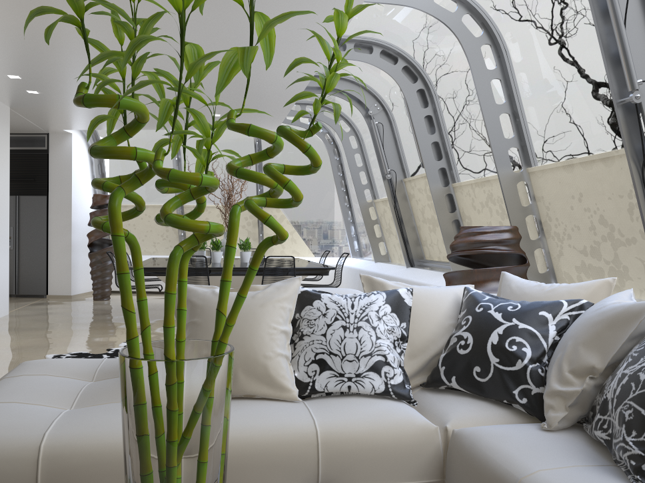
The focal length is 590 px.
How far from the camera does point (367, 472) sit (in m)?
2.08

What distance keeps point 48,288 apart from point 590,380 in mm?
10131

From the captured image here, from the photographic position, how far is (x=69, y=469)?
190 cm

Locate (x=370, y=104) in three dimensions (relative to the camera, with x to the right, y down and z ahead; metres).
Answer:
(0.63, -1.82, 7.85)

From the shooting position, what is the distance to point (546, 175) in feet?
15.5

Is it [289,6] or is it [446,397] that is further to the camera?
[289,6]

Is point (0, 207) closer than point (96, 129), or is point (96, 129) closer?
point (0, 207)

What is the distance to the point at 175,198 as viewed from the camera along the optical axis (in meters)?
0.95

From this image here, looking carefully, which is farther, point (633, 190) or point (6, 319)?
point (6, 319)

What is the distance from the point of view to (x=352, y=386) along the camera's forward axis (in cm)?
238

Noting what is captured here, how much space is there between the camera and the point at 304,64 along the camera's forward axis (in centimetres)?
603

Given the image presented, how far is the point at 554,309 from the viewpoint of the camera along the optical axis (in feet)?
7.94

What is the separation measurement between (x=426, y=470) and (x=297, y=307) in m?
0.89

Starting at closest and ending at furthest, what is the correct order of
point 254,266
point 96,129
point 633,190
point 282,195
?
point 254,266 → point 633,190 → point 96,129 → point 282,195

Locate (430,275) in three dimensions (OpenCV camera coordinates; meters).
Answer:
(1.28, 0.40, 7.02)

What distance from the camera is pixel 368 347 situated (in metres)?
2.44

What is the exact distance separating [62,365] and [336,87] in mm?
5717

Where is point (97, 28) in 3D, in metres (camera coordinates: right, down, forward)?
(-1.92, -1.82, 5.02)

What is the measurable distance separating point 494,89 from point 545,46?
0.86 meters

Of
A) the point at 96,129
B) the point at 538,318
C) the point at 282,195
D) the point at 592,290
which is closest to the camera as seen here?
the point at 538,318

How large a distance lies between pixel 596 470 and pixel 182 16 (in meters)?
1.63

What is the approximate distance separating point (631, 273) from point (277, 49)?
3.58 meters

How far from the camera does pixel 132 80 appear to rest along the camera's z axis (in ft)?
3.42
